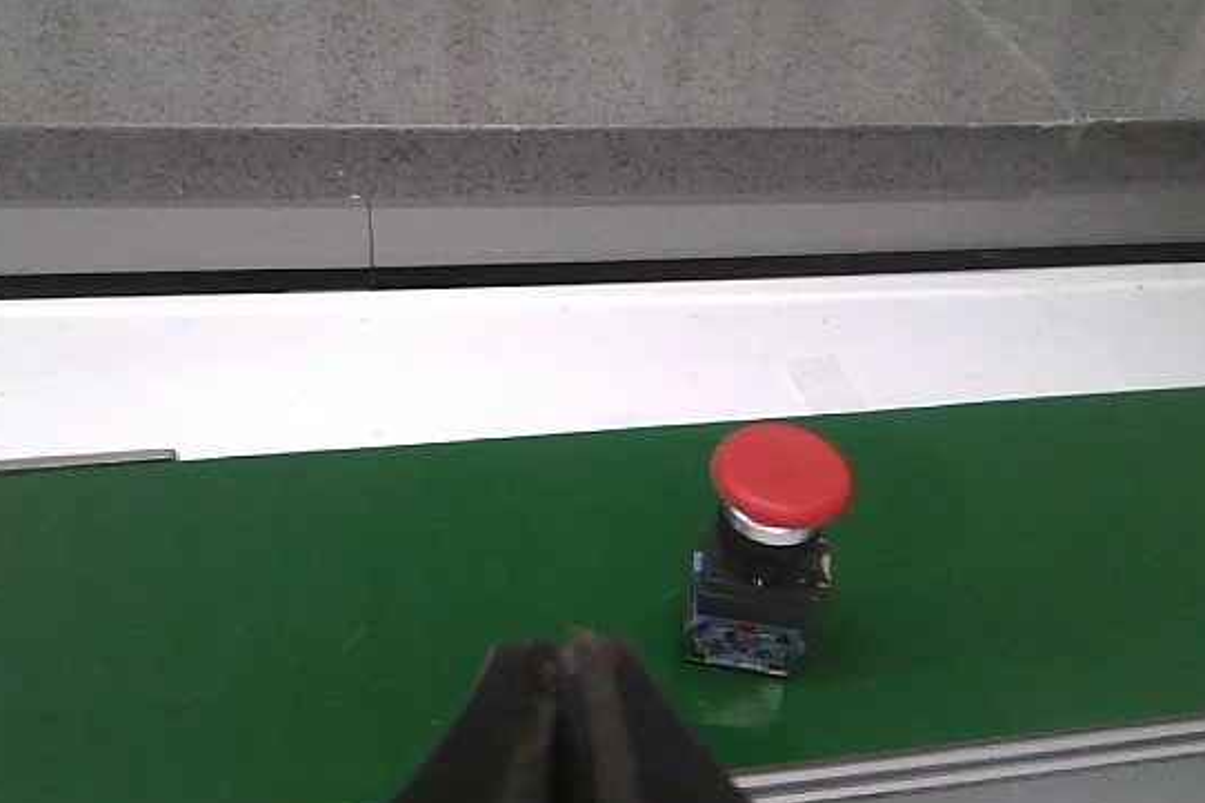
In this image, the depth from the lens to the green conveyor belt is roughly 33.6 centimeters.
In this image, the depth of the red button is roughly 30.3 centimeters.
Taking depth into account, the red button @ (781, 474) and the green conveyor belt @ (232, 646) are 17.4 centimeters apart.
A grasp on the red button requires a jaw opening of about 3.8 centimeters.
